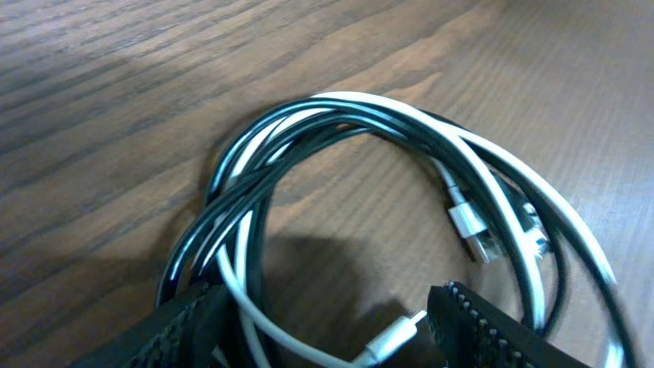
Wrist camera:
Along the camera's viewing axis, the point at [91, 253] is 9.7 centimeters out.
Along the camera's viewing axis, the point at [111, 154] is 11.0 centimeters out.
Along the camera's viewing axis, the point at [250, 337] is 9.7 centimeters out.
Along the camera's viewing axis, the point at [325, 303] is 11.4 centimeters out.
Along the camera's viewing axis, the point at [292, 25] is 15.9 centimeters out.
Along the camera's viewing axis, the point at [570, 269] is 15.7 centimeters out.
